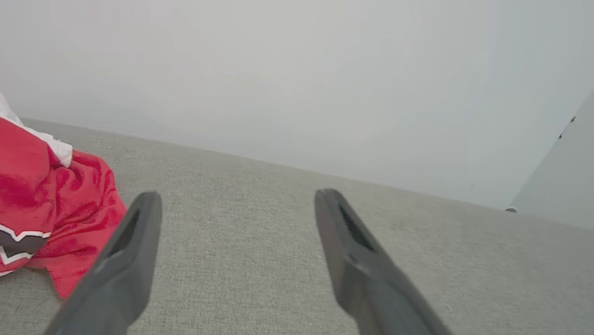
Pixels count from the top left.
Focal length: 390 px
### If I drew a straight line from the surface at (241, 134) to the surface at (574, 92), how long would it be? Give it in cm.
59.2 cm

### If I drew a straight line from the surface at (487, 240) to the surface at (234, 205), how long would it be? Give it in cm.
26.4 cm

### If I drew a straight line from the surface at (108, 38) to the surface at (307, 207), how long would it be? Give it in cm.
36.9 cm

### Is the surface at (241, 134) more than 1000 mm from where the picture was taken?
no

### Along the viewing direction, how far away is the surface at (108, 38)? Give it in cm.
50.3 cm

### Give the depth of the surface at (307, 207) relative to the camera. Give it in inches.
15.3 in

